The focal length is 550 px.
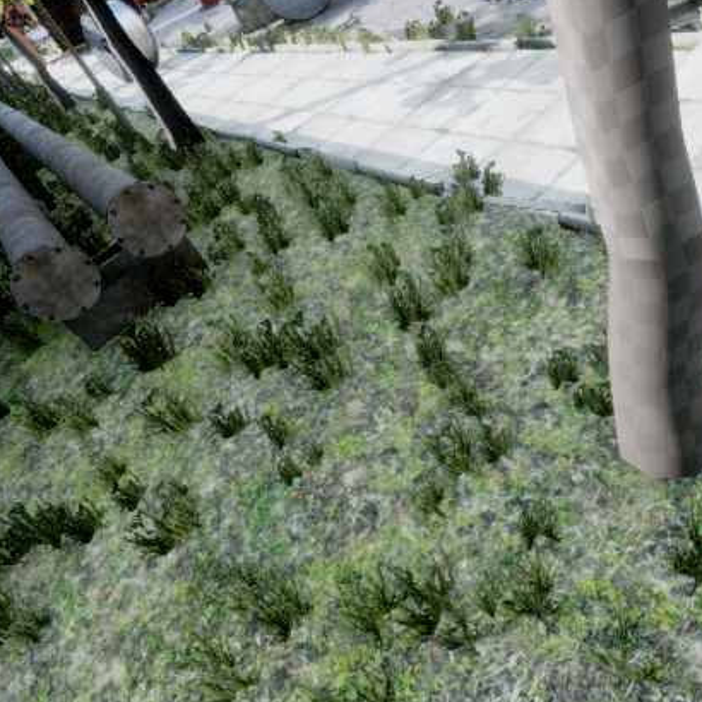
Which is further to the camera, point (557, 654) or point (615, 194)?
point (557, 654)

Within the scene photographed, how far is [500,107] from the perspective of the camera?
6.44m

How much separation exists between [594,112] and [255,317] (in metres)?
4.22

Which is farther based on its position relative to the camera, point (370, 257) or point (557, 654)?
point (370, 257)

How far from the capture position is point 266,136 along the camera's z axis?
29.3 feet

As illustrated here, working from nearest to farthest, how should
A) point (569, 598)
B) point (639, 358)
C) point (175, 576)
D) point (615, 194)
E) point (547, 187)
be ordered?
point (615, 194) < point (639, 358) < point (569, 598) < point (175, 576) < point (547, 187)

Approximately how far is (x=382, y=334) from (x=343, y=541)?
5.76ft

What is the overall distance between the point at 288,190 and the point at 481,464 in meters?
4.85

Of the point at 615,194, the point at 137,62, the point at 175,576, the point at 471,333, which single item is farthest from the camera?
the point at 137,62

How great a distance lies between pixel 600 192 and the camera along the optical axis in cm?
195

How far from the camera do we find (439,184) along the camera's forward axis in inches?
218

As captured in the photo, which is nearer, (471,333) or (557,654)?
(557,654)

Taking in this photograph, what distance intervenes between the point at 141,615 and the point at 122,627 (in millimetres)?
137

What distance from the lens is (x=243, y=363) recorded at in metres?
4.61

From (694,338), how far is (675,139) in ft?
3.19

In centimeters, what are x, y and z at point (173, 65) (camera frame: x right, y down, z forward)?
(-518, -848, 1646)

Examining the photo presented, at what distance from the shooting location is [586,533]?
2.81 m

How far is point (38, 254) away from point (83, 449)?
1.82m

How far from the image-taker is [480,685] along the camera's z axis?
2.58 meters

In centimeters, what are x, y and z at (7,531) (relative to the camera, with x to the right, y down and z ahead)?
(-257, 136, 443)

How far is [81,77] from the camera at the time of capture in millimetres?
22688

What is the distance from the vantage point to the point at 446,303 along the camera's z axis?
176 inches

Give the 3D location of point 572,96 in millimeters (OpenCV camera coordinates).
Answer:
(751, -858, 1762)
